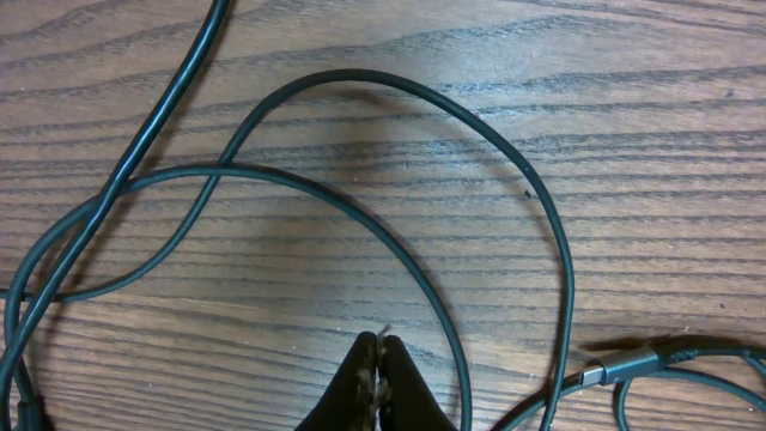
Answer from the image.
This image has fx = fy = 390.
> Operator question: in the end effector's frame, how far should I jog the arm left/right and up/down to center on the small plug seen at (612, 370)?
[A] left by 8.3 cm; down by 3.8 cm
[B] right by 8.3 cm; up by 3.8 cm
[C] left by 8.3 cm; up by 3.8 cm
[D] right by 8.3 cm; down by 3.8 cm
D
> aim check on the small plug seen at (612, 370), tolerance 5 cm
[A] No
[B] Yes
A
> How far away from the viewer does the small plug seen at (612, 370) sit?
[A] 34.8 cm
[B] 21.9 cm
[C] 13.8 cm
C
